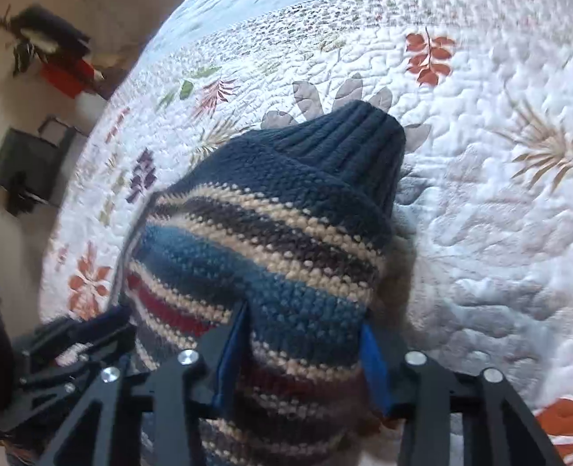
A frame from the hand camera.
Q: So how far away from us is pixel <174, 325> in this picture? Tell me briefly.
A: Pixel <174, 325> sits 121 mm from the camera.
Q: What is the distance between the camera and pixel <289, 456>? Tell me briefly.
A: Measured from the camera, pixel <289, 456> is 92 mm away.
Q: the depth at pixel <304, 446>? Tell me briefly.
A: The camera is separated from pixel <304, 446> by 93 mm.
Q: Tell me the distance between pixel <260, 299> and pixel <174, 325>. Tell me briefly.
A: Straight-line distance, pixel <260, 299> to pixel <174, 325>: 52 mm.
Q: Which is farther from the spot the photo was taken from, pixel <221, 177> or pixel <260, 90>? Tell me briefly.
A: Given pixel <221, 177> and pixel <260, 90>, the farther one from the lens is pixel <260, 90>.
Q: If I'm looking through this camera, how far away is pixel <397, 59>? Tell me briefly.
A: Relative to the camera, pixel <397, 59> sits at a depth of 219 mm.
